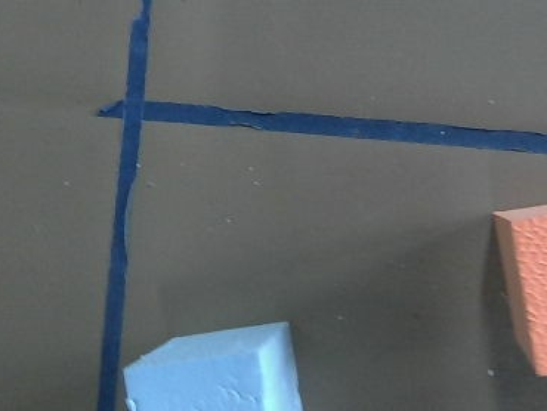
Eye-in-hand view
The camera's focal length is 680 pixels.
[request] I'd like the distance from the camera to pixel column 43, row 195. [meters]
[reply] 0.365
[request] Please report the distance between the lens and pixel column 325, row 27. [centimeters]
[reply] 32.7
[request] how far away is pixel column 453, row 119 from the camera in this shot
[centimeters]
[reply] 31.6
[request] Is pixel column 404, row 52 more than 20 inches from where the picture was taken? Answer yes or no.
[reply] no
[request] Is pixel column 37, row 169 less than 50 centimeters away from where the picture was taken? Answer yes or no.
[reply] yes
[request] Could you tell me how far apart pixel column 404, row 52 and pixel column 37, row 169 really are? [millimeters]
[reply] 195
